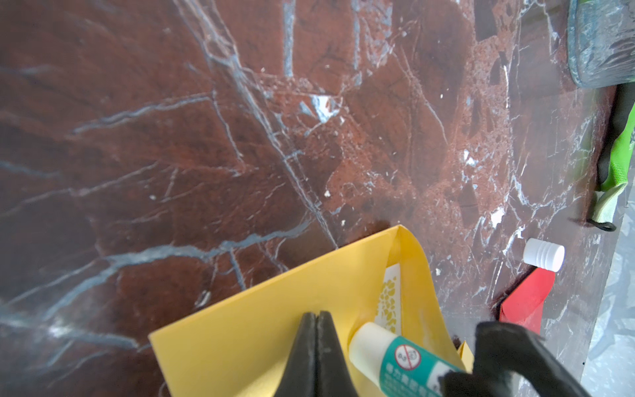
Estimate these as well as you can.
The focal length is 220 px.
**If an outpainting tool extended the scene outward past the flat yellow paper envelope at <275, 309>, away from the glue stick at <395, 357>, which border would grow, left or right?**
left

**Dragging the mouse pointer from the flat yellow paper envelope at <275, 309> to the glue stick at <395, 357> in this image, which way would it move, right or left?**
right

